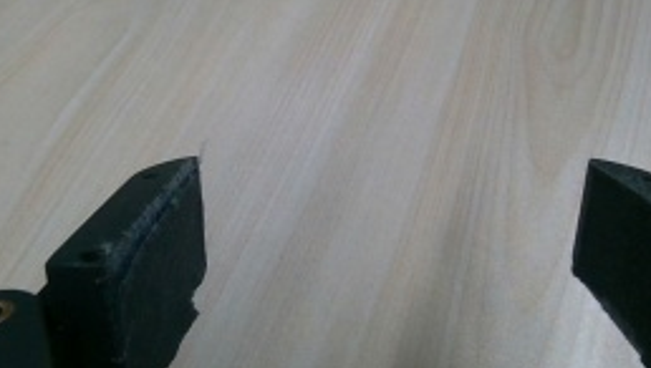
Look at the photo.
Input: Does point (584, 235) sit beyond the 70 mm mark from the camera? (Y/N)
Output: Y
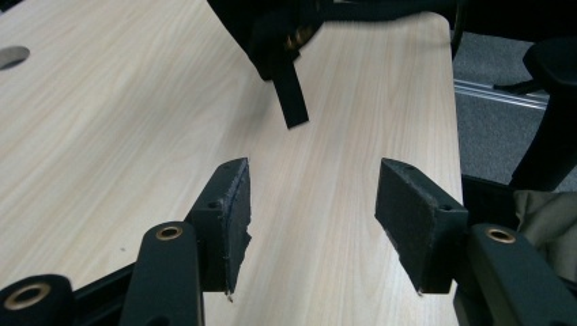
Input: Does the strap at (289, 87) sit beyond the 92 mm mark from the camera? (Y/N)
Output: Y
